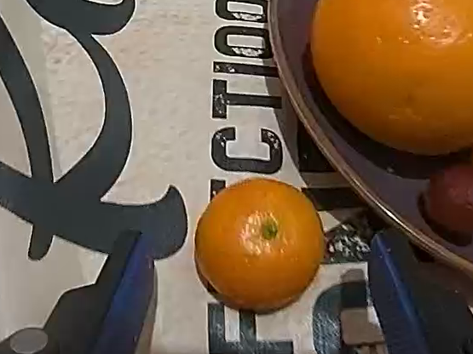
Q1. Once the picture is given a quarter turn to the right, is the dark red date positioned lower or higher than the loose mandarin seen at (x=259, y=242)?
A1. lower

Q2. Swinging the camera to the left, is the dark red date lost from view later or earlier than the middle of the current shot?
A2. earlier

